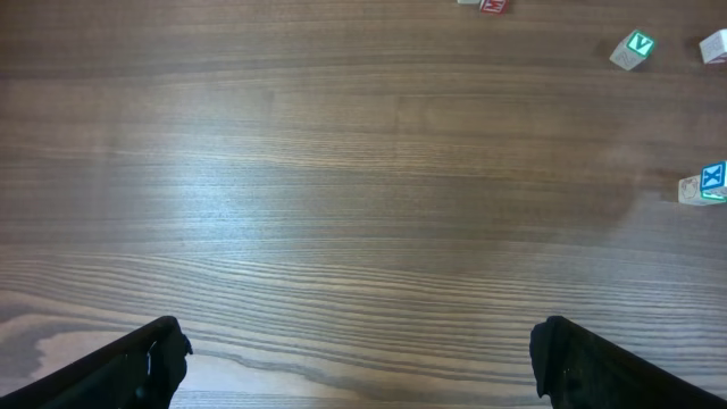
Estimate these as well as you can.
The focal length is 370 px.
| depth reading for the spot at 105,217 | 47 cm |
| the spot at 518,52 depth (from camera) | 49 cm |
| the spot at 518,52 to the spot at 105,217 straight line | 58 cm |
